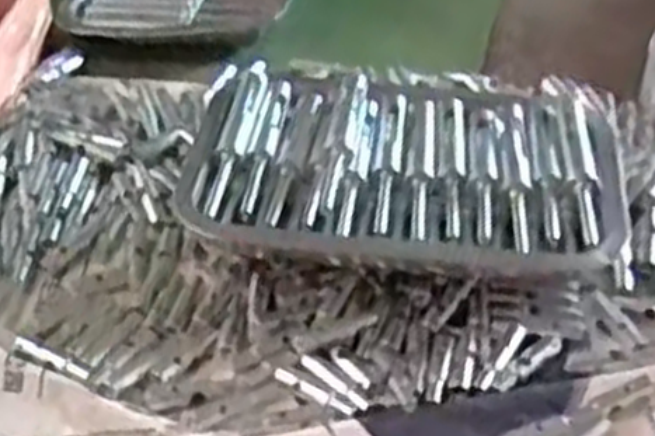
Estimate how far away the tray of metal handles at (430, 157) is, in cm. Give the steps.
Edge pixels: (185, 159), (628, 199)
Physical span ≈ 27.7 cm
Span in the image = √((628 − 185)² + (199 − 159)²) = 445 px
Focal length ≈ 1110 px
Depth = focal length × physical span / span in the image = 1110 × 27.7 / 445 = 69.1 cm
